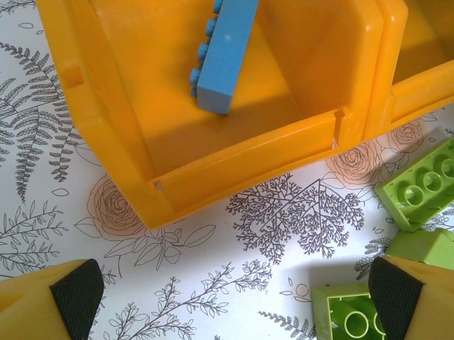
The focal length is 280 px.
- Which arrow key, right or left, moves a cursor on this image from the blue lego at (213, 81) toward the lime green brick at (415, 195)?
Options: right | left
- right
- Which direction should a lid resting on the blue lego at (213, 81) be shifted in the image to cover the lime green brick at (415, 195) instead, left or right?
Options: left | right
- right
